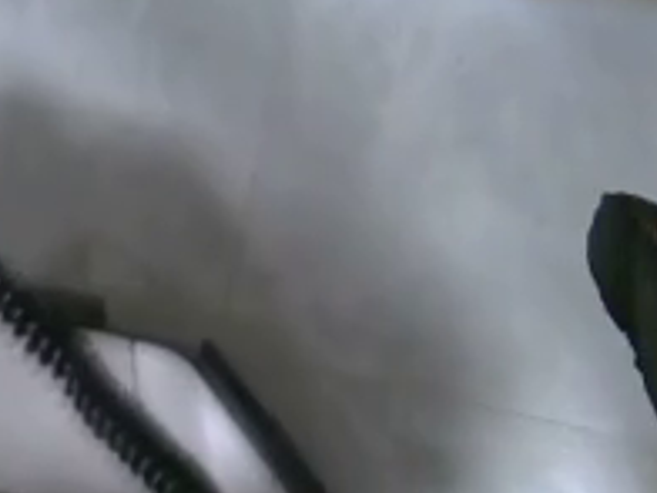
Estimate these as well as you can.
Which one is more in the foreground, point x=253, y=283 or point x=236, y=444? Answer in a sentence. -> The nearer to the camera, of point x=253, y=283 and point x=236, y=444, is point x=236, y=444.
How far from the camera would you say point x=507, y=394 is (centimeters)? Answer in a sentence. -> From where the picture was taken, point x=507, y=394 is about 72.4 cm away.
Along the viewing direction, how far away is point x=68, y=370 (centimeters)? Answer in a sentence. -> From the viewpoint of this photo, point x=68, y=370 is 49.6 cm away.
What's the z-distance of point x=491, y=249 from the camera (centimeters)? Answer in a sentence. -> The camera is separated from point x=491, y=249 by 72.8 cm.
